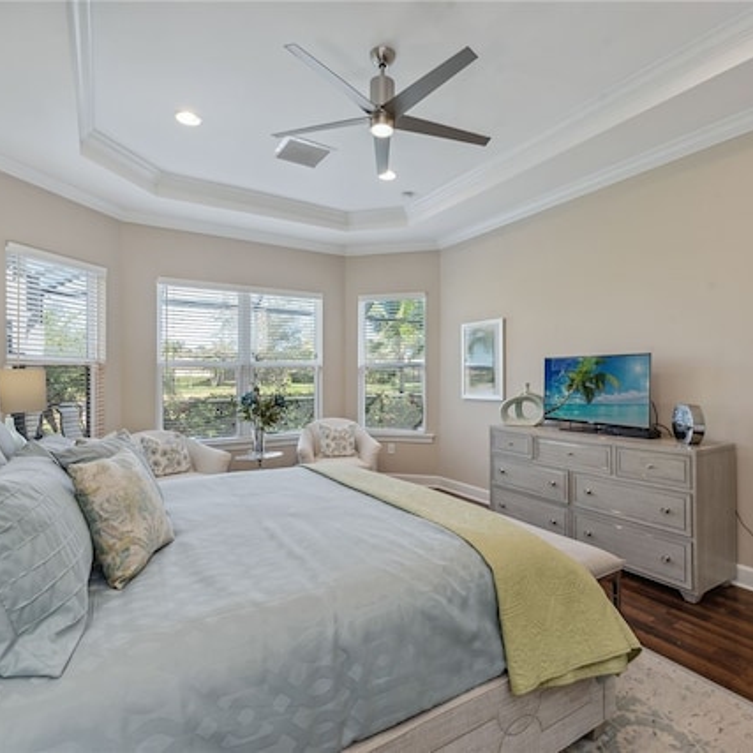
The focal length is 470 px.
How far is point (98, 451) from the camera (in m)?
1.637
